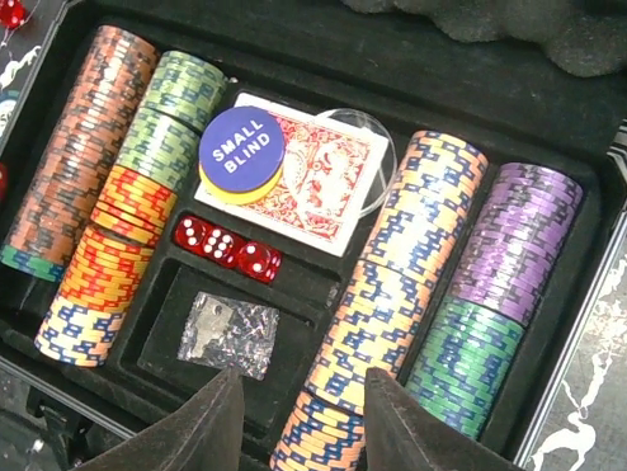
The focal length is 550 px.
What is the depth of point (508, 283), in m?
0.241
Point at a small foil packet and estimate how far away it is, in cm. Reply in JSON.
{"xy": [230, 329], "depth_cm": 30.9}
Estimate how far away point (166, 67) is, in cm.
29.2
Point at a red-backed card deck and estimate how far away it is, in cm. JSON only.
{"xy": [309, 210], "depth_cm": 28.3}
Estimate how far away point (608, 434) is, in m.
0.267
